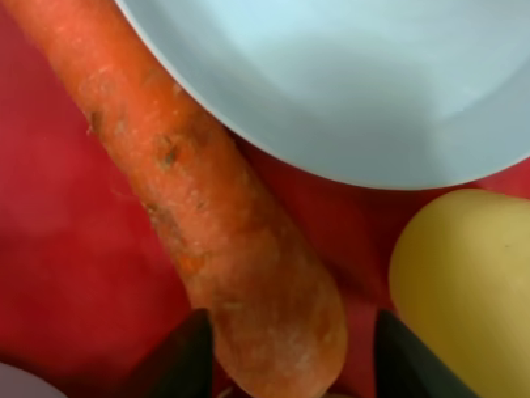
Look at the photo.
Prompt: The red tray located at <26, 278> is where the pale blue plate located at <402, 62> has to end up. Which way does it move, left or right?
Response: Left

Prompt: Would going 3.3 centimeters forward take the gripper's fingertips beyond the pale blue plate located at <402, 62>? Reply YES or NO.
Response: NO

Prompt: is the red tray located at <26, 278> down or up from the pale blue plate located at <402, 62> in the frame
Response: Down

